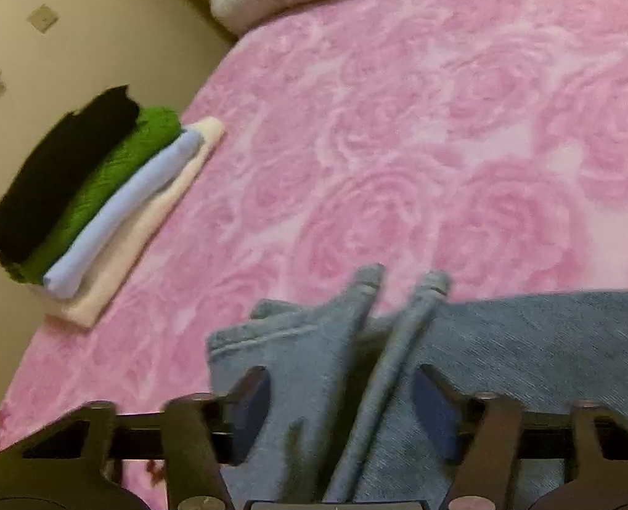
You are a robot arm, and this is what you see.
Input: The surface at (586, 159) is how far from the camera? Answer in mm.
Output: About 229 millimeters from the camera.
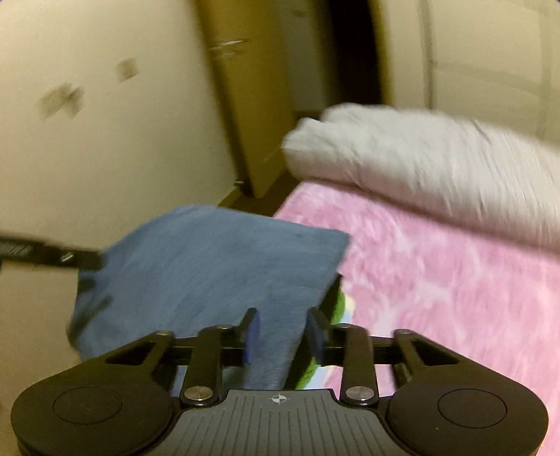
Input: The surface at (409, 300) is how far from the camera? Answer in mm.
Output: About 451 millimeters from the camera.
